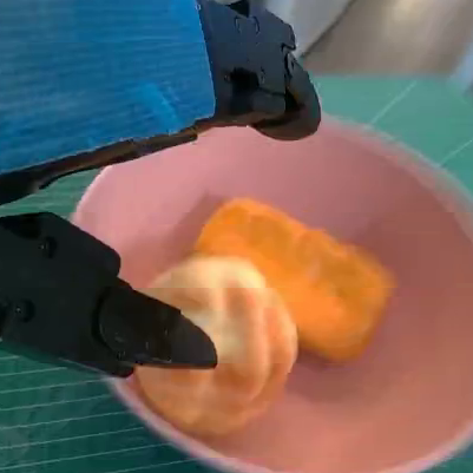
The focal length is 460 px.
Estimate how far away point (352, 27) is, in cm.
174.3
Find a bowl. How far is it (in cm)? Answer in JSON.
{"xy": [145, 205], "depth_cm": 23.6}
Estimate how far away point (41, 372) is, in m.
0.258
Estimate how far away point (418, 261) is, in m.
0.252
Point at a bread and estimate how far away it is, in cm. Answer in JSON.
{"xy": [334, 288], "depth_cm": 25.0}
